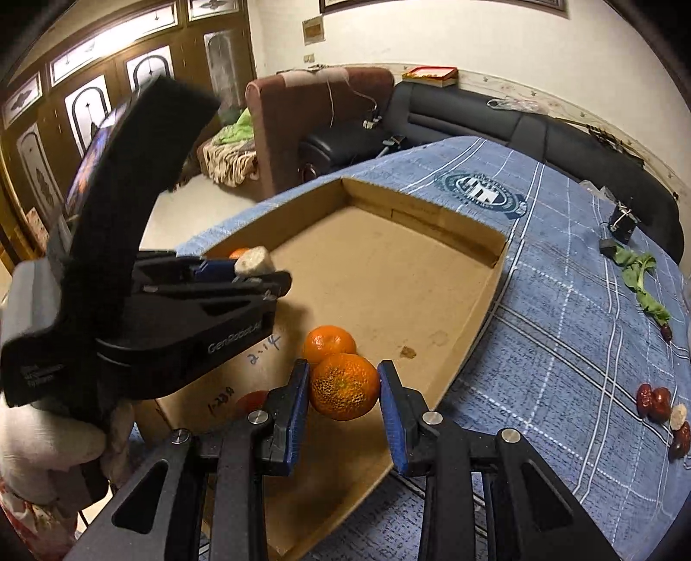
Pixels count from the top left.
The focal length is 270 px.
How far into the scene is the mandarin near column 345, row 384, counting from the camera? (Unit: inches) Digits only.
4.2
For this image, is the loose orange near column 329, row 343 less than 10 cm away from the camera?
no
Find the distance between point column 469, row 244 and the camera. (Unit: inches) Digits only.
9.5
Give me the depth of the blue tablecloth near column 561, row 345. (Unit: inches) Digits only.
6.8
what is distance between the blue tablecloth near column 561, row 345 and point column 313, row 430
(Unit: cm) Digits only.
21.6
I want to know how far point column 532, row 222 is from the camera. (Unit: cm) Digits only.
29.1
